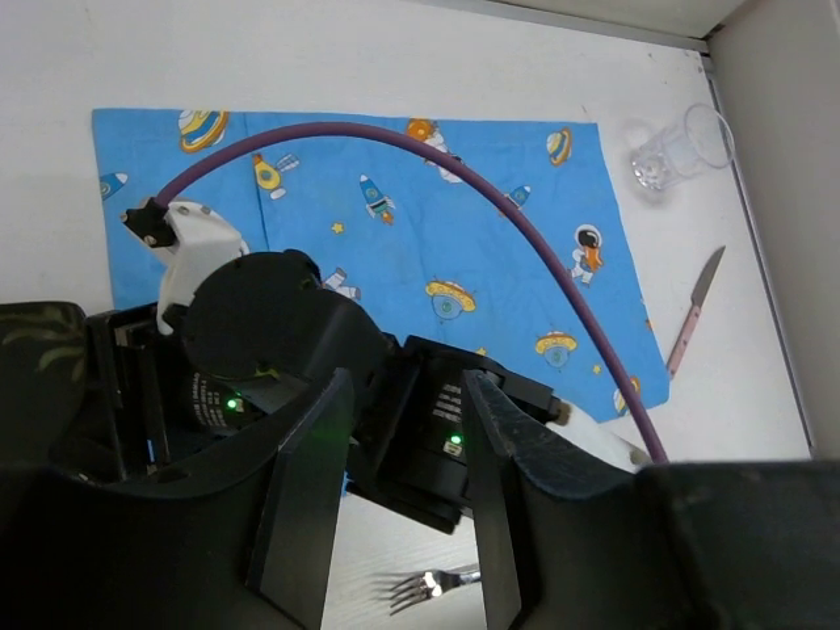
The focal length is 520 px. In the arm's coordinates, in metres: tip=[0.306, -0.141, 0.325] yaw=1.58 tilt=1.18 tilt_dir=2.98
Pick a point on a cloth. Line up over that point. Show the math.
Cloth: at (400, 236)
Spot straight below the gripper: (271, 430)
Gap right in the image ≈ 0.112 m
Gap up in the image ≈ 0.191 m
Image right, in the arm's axes = (cos(yaw), sin(yaw)) = (cos(1.58), sin(1.58)) = (-0.009, 1.000)
Image up, in the arm's axes = (-sin(yaw), cos(yaw)) = (-1.000, -0.009)
Move = gap right · image right + gap up · image up = 0.112 · (-0.009, 1.000) + 0.191 · (-1.000, -0.009) = (-0.192, 0.110) m
Target = tip + move = (0.306, -0.141) + (-0.192, 0.110) = (0.114, -0.031) m
Length of the move = √((-0.192)² + 0.110²) = 0.221 m
Lined up already (within 0.02 m)? 0.221 ≥ 0.02, so no
